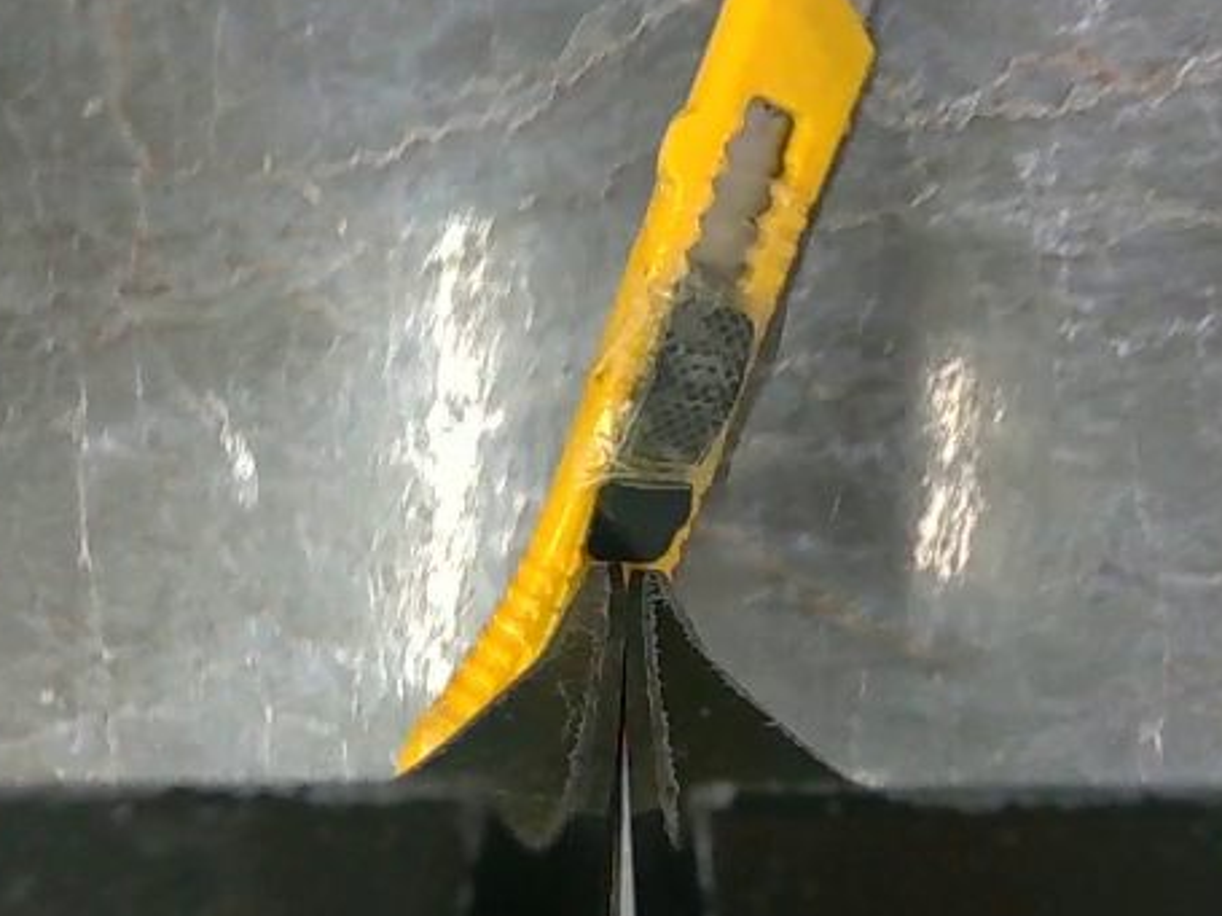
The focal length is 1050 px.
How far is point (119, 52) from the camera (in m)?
0.159
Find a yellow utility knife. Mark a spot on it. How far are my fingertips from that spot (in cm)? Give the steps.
Where the fingertips would meet: at (628, 593), depth ≈ 14.9 cm
Yellow utility knife: at (758, 132), depth ≈ 13.6 cm
Forward = object depth - fingertip depth = 13.6 - 14.9 = -1.3 cm
Right of the fingertips ≈ 1.7 cm
Down from the fingertips ≈ -6.1 cm
Distance = sqrt(forward^2 + right^2 + down^2) = sqrt((-1.3)^2 + 1.7^2 + (-6.1)^2) = 6.5 cm
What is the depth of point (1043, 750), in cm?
15.7
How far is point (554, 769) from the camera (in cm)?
8.1
